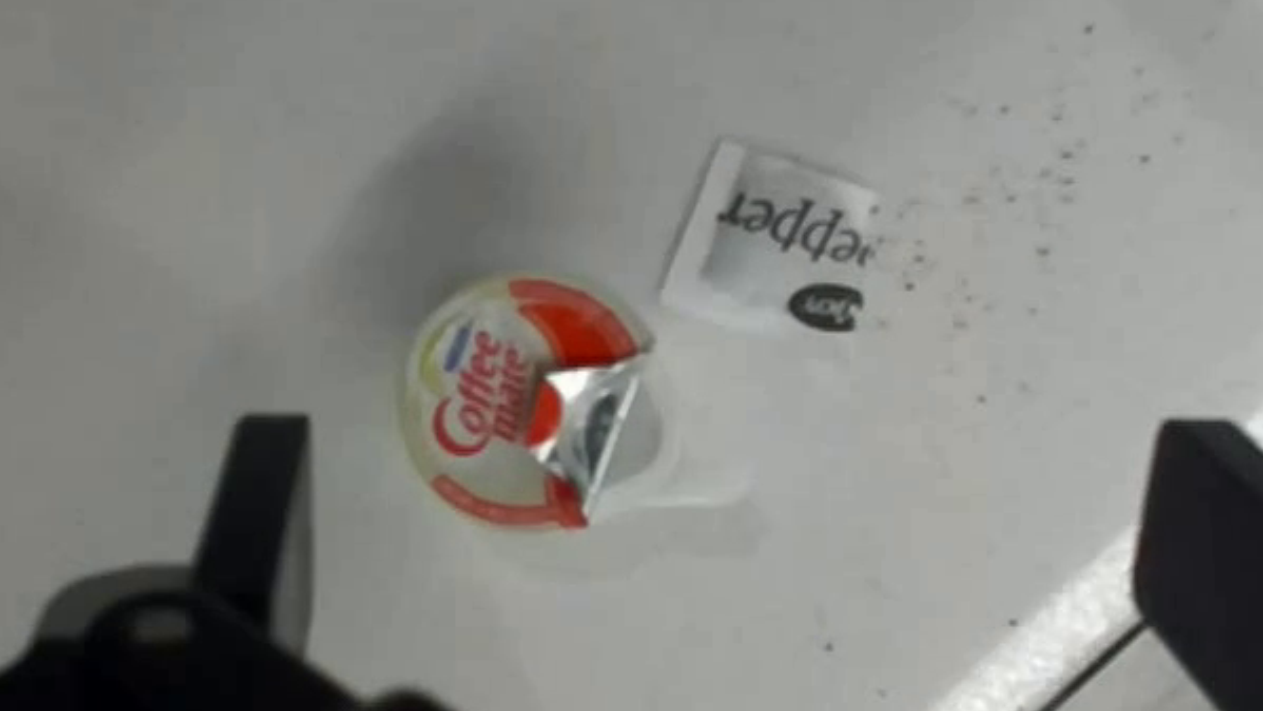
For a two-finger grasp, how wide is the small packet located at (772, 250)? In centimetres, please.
2.8 centimetres.
